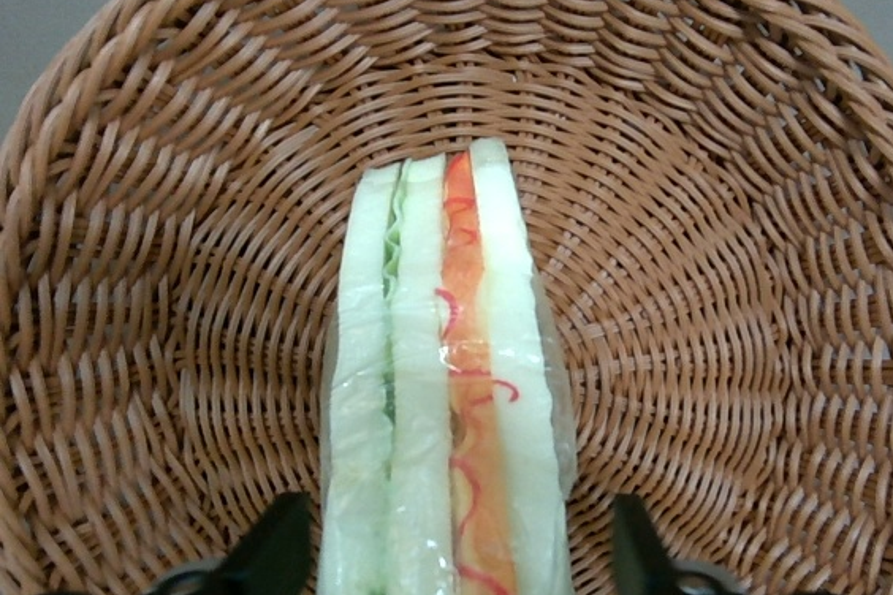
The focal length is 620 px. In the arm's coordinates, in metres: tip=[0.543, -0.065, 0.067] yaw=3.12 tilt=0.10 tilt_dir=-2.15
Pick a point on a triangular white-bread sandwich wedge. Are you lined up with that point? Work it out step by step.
Triangular white-bread sandwich wedge: at (450, 421)
Spot straight below the gripper: (465, 513)
Offset right in the image ≈ -0.003 m
Offset up in the image ≈ 0.033 m
Image right, in the arm's axes = (cos(yaw), sin(yaw)) = (cos(3.12), sin(3.12)) = (-1.000, 0.022)
Image up, in the arm's axes = (-sin(yaw), cos(yaw)) = (-0.022, -1.000)
Move = offset right × image right + offset up × image up = -0.003 × (-1.000, 0.022) + 0.033 × (-0.022, -1.000) = (0.002, -0.033) m
Goal = tip + move = (0.543, -0.065) + (0.002, -0.033) = (0.545, -0.098) m
Distance to move = √(0.002² + (-0.033)²) = 0.033 m
Lined up (within 0.02 m)? 0.033 ≥ 0.02, so no
